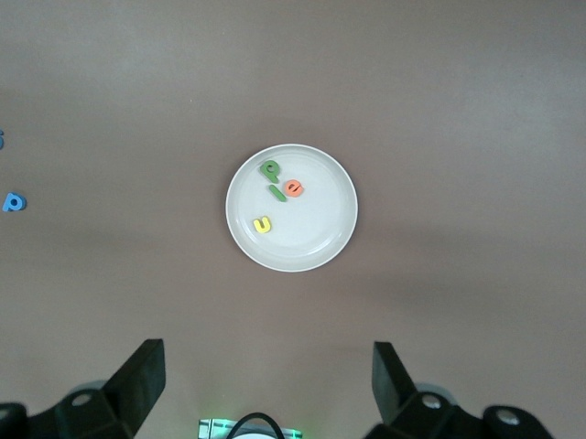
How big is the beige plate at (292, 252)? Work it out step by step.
Physical size ~ 19.9 cm
Opposite edges: (225, 208), (357, 208)
Size in pixels = 357 - 225 = 132 px
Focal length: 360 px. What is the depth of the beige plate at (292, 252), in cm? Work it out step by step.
Distance from the camera = focal length * physical size / size in pixels = 360 * 19.9 / 132 = 54.3 cm
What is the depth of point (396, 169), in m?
0.540
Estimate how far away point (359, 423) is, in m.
0.663
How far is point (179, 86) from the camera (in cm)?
51.2
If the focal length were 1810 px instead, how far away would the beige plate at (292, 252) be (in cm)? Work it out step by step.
Distance from the camera = focal length * physical size / size in pixels = 1810 * 19.9 / 132 = 272.9 cm
